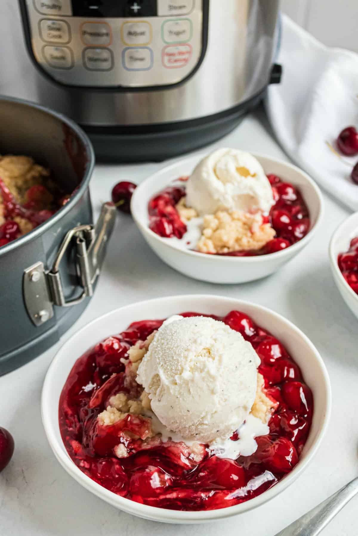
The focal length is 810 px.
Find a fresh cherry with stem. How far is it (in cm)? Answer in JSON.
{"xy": [123, 195], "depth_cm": 57.3}
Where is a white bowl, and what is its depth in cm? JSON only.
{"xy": [168, 310], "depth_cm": 44.3}
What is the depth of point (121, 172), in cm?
61.6
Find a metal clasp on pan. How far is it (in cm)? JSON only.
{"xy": [86, 268], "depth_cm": 45.1}
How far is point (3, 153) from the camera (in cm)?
55.8
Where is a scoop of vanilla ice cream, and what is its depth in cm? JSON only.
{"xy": [200, 377], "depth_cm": 37.7}
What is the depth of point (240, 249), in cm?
49.7
